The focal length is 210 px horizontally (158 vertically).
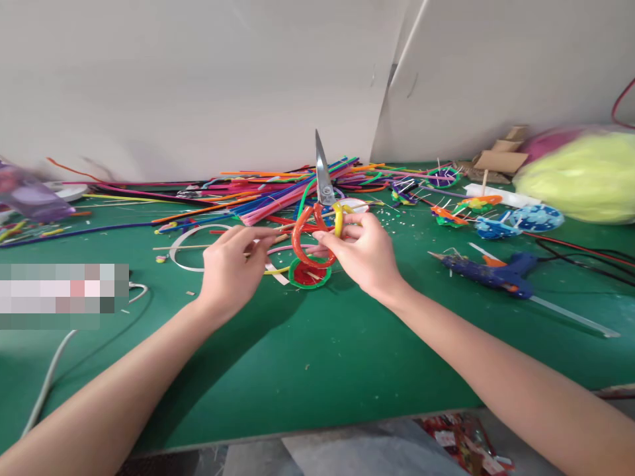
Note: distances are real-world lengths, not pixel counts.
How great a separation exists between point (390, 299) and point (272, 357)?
5.76 inches

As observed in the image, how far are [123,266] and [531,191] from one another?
2.456ft

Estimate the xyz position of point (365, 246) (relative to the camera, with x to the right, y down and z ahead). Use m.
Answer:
(0.048, 0.011, 0.214)

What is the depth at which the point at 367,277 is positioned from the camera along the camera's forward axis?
0.20 meters

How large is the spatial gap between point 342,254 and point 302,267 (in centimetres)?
10.1

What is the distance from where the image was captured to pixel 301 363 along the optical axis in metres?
0.21

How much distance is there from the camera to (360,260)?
8.19 inches

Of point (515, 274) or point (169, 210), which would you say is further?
point (169, 210)

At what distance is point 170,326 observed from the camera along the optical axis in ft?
0.64

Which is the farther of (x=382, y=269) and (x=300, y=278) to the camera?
(x=300, y=278)

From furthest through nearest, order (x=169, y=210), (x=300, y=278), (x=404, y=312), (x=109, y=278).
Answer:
(x=169, y=210) > (x=109, y=278) > (x=300, y=278) > (x=404, y=312)

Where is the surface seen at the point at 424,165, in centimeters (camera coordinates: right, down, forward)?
(34.0, -30.4, 69.2)

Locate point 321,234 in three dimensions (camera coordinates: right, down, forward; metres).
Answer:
(0.004, -0.005, 0.247)

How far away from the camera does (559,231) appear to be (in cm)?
45.1

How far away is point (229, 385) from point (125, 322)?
0.17 metres

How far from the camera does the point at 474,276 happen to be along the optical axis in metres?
0.29

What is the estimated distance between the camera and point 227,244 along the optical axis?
210 millimetres

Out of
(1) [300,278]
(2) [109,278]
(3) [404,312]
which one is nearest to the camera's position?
(3) [404,312]

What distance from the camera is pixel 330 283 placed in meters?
0.29

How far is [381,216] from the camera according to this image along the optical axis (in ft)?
1.40

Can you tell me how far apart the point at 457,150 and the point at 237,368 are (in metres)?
0.74

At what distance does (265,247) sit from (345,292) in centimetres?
13.2
